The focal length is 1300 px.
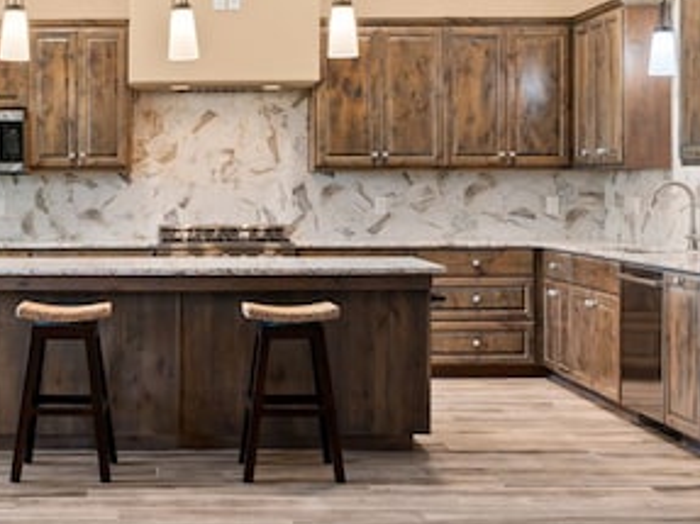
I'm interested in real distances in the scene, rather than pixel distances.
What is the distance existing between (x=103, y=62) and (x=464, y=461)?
3.68 metres

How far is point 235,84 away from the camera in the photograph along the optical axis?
25.8 ft

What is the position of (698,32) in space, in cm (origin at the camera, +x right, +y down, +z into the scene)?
(165, -110, 637)

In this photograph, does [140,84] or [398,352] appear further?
[140,84]

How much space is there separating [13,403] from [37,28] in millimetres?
3109

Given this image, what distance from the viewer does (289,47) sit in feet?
25.4

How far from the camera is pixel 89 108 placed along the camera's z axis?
313 inches

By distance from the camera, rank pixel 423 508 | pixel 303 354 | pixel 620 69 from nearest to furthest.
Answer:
pixel 423 508 < pixel 303 354 < pixel 620 69

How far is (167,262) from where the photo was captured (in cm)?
573

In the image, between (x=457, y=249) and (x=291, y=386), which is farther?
(x=457, y=249)

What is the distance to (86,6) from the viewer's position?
818 centimetres

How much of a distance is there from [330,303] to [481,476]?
3.11 feet

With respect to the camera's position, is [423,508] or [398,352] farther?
[398,352]

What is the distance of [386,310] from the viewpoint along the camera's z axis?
5772 millimetres

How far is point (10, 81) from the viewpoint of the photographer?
7864mm

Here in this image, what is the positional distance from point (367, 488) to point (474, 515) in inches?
19.9

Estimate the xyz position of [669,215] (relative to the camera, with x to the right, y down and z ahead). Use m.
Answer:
(1.75, -0.26, 7.42)

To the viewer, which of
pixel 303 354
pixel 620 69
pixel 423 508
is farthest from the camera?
pixel 620 69

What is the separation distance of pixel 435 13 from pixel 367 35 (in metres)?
0.59

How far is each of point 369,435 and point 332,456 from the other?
59cm

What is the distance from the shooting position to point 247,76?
774cm

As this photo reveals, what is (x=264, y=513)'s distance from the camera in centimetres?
470

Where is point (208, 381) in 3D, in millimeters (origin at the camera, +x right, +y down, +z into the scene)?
(-620, 523, 5681)
